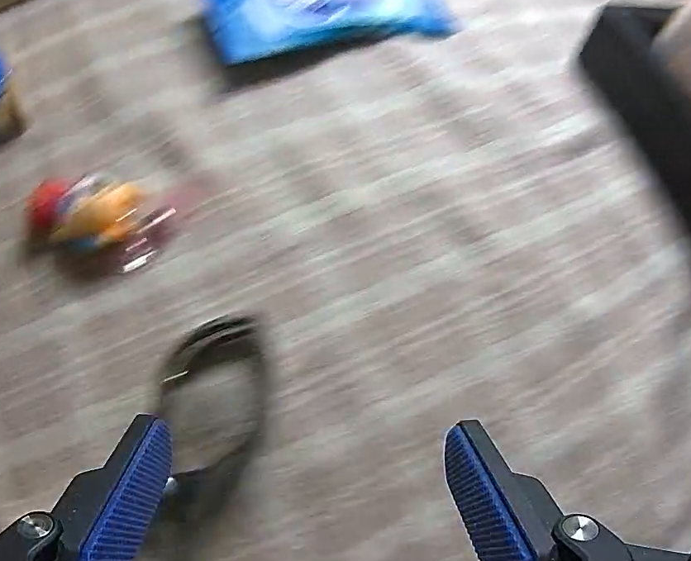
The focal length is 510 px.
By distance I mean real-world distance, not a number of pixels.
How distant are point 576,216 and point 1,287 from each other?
244 millimetres

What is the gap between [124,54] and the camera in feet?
0.713

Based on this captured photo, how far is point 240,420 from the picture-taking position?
6.42 inches

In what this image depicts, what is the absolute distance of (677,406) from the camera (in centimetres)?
18.1

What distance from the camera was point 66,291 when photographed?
171 mm

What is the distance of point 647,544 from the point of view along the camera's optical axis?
0.519 ft

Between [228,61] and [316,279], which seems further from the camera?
[228,61]

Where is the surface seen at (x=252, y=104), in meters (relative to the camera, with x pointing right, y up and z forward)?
(-0.040, 0.077, 0.211)

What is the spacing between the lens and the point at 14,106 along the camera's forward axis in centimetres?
19.1

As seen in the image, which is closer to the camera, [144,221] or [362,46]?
[144,221]

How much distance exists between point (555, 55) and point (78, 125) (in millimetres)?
249

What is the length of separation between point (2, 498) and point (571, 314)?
0.229 m

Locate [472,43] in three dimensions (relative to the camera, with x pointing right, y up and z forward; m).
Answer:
(0.069, 0.124, 0.242)

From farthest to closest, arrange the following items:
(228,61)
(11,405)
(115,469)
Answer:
1. (228,61)
2. (11,405)
3. (115,469)

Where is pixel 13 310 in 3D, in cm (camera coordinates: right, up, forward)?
(-12.7, -1.1, 16.6)

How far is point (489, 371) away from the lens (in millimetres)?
179

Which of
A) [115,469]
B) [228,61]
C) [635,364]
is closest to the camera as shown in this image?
[115,469]

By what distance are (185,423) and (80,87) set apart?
0.166 metres

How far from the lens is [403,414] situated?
0.170m

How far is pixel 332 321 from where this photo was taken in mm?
179

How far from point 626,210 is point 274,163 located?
0.163 metres

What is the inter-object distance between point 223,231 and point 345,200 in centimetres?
4.9

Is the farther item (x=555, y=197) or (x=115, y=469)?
(x=555, y=197)
